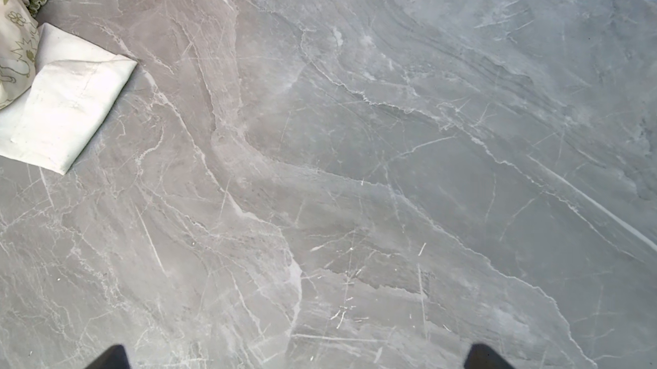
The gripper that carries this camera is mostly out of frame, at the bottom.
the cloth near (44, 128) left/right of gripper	left
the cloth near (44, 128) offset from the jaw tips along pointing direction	256 mm
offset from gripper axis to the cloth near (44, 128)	244 mm to the left, 30 mm down
